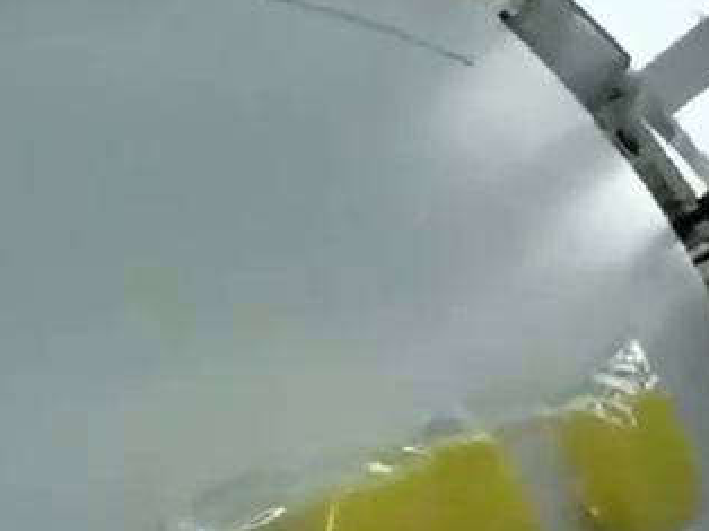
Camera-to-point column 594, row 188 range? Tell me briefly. Looks like 0.491 metres.
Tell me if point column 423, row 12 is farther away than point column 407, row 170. Yes.
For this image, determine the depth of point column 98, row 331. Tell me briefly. Depth: 0.128 metres.
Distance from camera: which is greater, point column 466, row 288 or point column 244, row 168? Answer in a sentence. Point column 466, row 288 lies farther out.
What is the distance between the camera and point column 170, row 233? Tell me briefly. Close to 0.162 metres.
